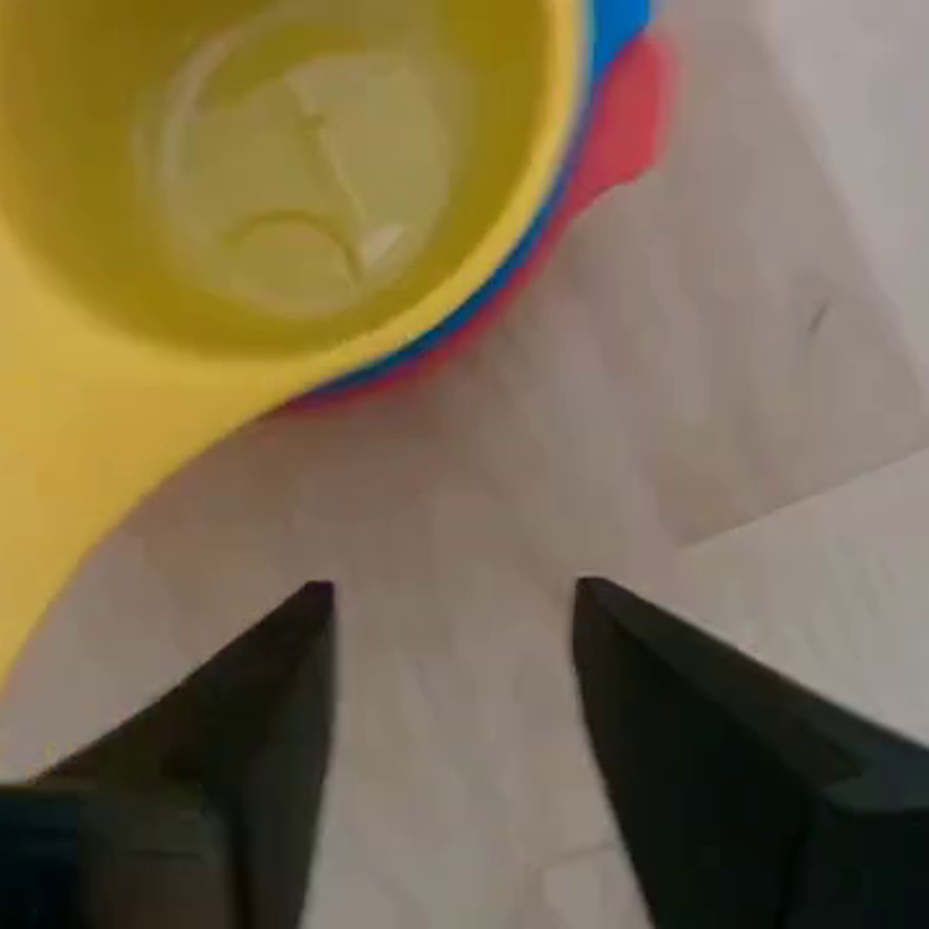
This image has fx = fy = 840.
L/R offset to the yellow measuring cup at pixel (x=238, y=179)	Left by 2.8 cm.
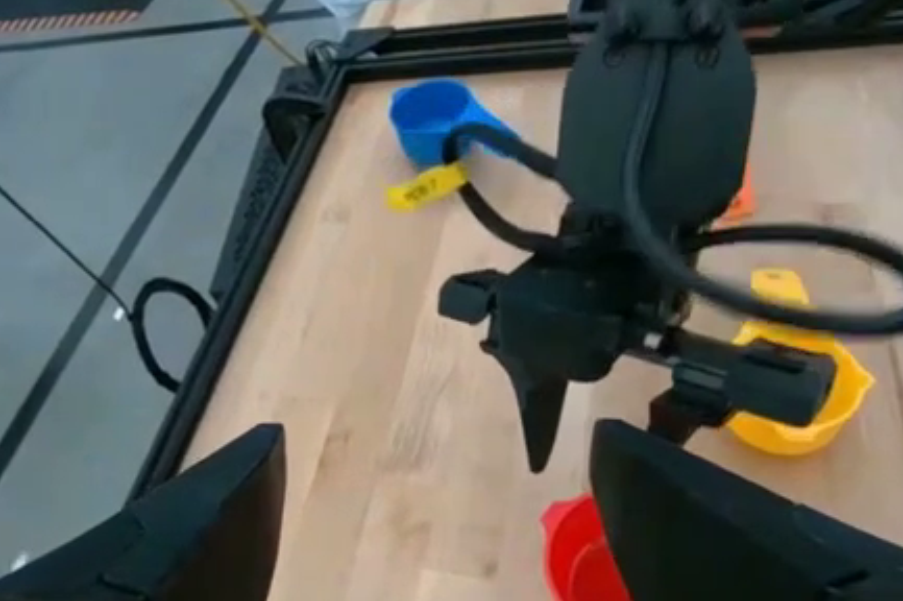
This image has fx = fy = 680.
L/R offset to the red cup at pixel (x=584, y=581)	Right by 9.8 cm.
